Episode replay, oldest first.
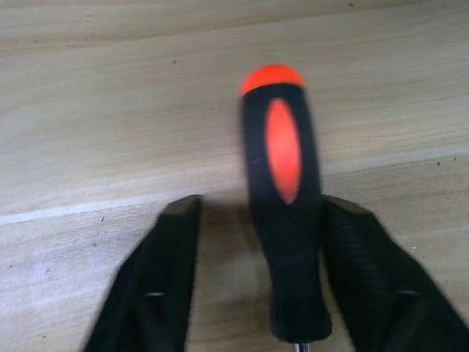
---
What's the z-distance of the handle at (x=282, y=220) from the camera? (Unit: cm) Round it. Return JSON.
{"value_cm": 9}

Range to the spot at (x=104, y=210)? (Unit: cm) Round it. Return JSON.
{"value_cm": 11}

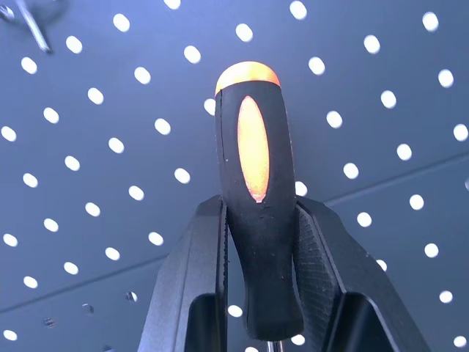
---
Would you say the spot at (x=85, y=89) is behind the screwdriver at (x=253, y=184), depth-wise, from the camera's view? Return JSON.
{"value": true}

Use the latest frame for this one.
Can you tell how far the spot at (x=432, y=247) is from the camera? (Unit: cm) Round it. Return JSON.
{"value_cm": 15}

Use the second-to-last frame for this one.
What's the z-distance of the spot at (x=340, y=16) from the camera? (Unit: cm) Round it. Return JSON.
{"value_cm": 12}

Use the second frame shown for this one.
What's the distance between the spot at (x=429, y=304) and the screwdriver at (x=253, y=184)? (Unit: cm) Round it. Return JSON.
{"value_cm": 14}

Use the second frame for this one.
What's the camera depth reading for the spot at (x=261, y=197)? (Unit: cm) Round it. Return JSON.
{"value_cm": 8}

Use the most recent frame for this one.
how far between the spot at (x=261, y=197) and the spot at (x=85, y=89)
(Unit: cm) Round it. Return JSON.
{"value_cm": 11}

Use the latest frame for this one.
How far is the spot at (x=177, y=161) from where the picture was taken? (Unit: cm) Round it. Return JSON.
{"value_cm": 14}

